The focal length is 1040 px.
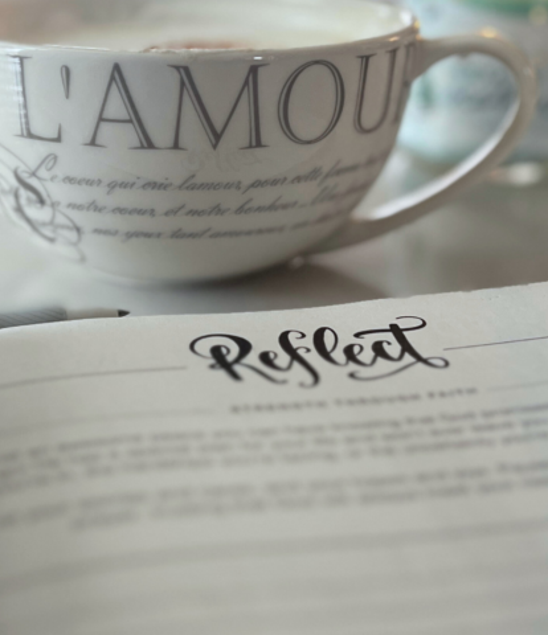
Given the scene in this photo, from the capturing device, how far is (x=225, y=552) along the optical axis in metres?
0.21

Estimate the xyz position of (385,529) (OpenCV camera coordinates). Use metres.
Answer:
(0.02, 0.04, 0.22)

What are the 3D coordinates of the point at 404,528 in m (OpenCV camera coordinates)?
(0.03, 0.04, 0.22)

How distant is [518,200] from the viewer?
1.53 feet

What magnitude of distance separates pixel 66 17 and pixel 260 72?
0.43 ft

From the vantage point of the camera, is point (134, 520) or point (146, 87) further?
point (146, 87)

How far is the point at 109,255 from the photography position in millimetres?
332

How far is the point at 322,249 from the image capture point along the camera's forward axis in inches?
14.4

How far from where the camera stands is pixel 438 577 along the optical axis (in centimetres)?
21

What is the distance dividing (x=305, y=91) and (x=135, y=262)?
0.08 meters

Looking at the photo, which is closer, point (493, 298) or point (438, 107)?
point (493, 298)

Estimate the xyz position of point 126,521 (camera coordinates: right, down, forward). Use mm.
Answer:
(-30, 42, 213)

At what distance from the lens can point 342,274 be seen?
1.25 feet

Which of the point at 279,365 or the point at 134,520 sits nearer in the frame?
the point at 134,520

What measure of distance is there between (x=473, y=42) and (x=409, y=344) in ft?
0.42

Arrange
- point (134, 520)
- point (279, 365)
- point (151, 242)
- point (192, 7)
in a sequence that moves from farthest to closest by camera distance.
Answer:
point (192, 7) > point (151, 242) > point (279, 365) > point (134, 520)

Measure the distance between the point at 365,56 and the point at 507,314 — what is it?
9cm

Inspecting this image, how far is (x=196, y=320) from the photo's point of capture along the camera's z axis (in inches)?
11.2

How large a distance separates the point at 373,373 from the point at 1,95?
5.5 inches

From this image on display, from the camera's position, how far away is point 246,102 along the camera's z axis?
0.30 metres

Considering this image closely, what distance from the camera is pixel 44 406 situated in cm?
25

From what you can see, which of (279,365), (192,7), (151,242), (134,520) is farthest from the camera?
(192,7)

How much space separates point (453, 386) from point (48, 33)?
0.22m
